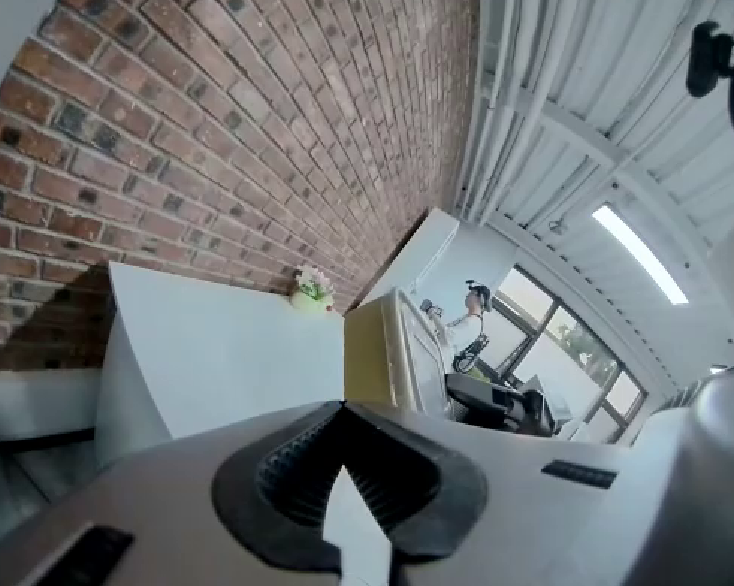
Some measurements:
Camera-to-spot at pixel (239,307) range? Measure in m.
It's 0.60 meters away.
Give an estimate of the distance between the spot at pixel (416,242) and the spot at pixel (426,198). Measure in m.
I'd say 0.38 meters.
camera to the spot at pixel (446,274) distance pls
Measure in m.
Estimated at 2.88 meters.
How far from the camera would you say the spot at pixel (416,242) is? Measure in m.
I'd estimate 1.89 meters.
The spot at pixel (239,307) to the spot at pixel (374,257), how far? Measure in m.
Around 1.21 meters, point to point.
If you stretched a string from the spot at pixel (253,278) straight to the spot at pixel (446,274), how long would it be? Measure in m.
They're about 2.57 meters apart.
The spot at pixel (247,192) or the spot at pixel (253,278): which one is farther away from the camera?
I'd go with the spot at pixel (253,278).
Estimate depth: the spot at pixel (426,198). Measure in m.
It's 1.77 meters away.
